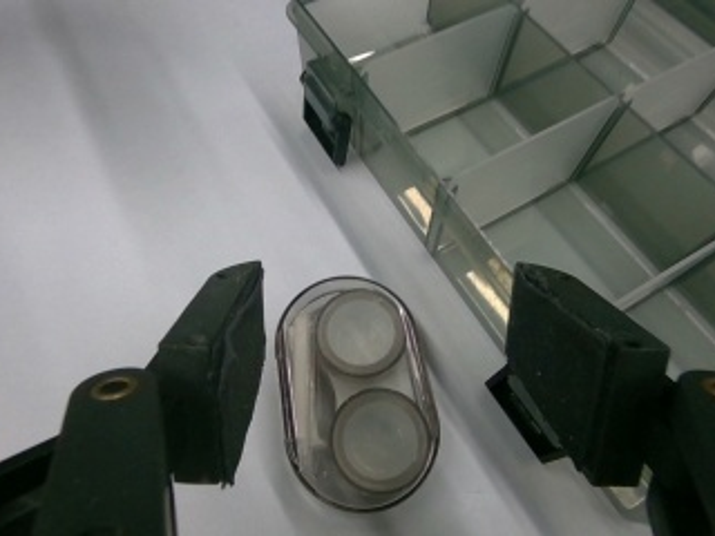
Along the camera's viewing axis, point (709, 309) is 154 millimetres out.
Comparing how far the compartment box at (588, 144) and the small oval case at (356, 391) are from the camera, the farther is the compartment box.
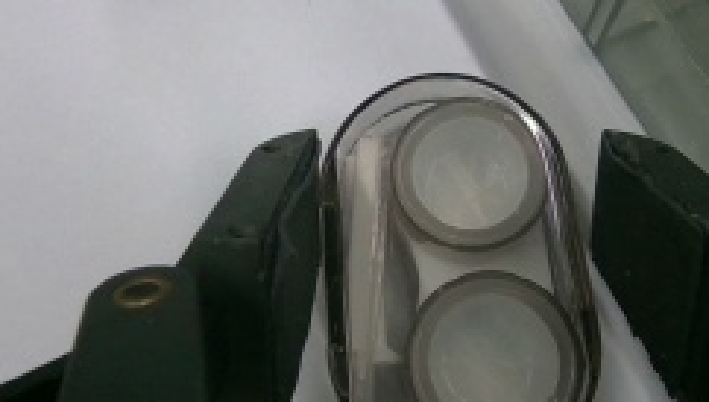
Along the camera's viewing axis, point (394, 344) is 98 millimetres out.
Comparing how far point (106, 24) and point (224, 371) are from the camera, the farther is point (106, 24).
